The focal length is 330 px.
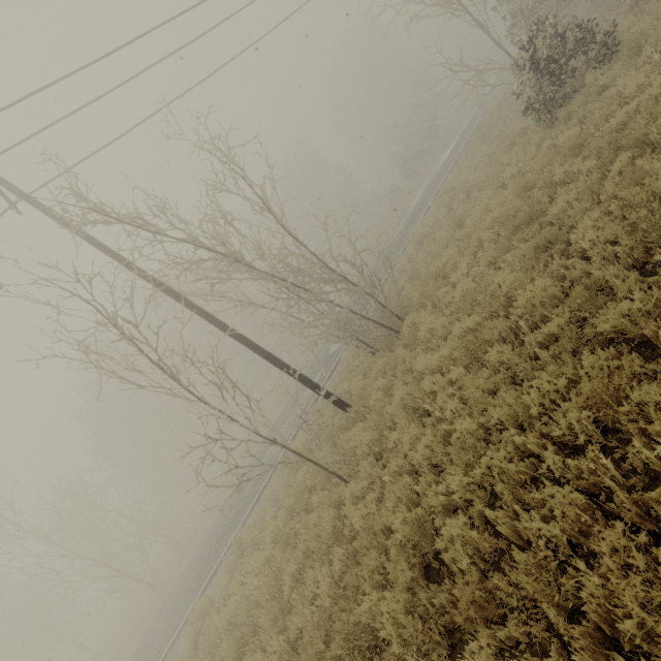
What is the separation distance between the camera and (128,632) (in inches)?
845

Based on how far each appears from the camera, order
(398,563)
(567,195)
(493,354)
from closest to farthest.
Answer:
(398,563), (493,354), (567,195)

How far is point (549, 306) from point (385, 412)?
14.0 feet

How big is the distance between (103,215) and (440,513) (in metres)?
8.87

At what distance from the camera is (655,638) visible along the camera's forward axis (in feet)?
7.96

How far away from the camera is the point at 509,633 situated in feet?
11.4

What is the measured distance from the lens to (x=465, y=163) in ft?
56.1

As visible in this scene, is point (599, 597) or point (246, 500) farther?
point (246, 500)

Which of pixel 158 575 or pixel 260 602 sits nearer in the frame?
pixel 260 602

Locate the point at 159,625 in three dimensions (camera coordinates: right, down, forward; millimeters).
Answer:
(-7851, 13543, 15180)

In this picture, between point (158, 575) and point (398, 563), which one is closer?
point (398, 563)

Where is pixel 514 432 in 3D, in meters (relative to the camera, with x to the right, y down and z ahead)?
(2.70, 1.49, 4.84)

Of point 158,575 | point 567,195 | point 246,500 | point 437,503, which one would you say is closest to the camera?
point 437,503

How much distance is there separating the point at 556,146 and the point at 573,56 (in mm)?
2872

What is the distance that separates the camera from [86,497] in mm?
22781

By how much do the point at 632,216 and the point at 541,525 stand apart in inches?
173

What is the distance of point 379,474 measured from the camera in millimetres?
7215

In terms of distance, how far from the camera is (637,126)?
6.38 metres

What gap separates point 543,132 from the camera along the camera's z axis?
423 inches
